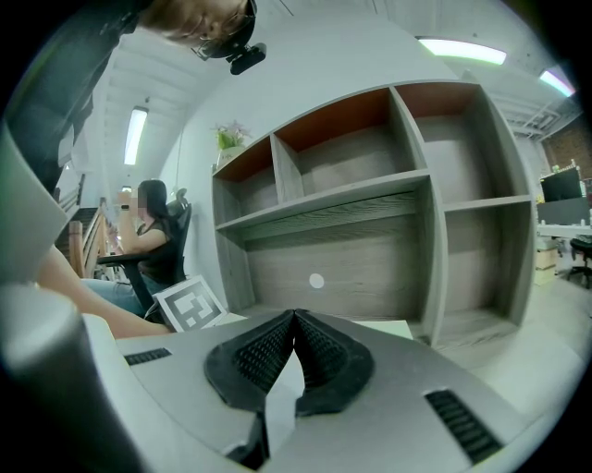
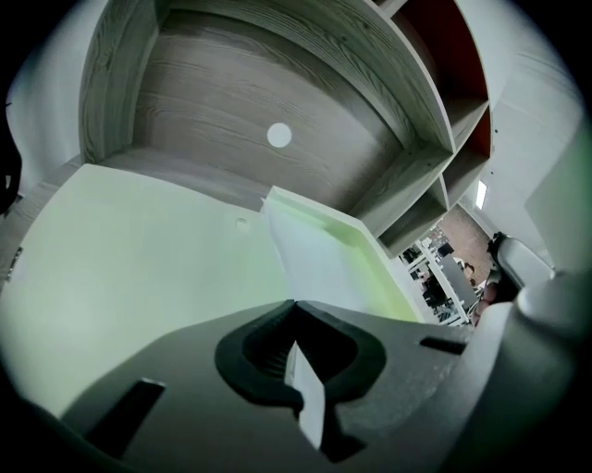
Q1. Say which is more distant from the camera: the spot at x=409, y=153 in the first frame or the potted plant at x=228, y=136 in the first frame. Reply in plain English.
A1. The potted plant at x=228, y=136 in the first frame.

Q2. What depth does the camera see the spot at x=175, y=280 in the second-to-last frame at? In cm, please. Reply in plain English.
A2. The depth is 62.6 centimetres.

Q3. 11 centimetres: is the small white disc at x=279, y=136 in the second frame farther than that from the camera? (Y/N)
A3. Y

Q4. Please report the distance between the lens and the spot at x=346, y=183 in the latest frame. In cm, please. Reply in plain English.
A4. 36.2 centimetres from the camera.

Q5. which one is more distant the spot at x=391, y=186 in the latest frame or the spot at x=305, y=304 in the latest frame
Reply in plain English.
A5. It's the spot at x=391, y=186 in the latest frame.

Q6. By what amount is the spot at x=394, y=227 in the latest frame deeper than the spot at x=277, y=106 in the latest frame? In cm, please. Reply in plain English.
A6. by 32.5 centimetres

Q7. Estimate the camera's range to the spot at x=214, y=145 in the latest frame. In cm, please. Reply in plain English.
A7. It's 23.0 centimetres away.

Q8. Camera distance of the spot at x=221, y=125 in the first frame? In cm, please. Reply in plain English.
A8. I'd estimate 40.7 centimetres.

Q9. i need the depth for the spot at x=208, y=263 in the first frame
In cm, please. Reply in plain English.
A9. Depth: 79.7 centimetres.

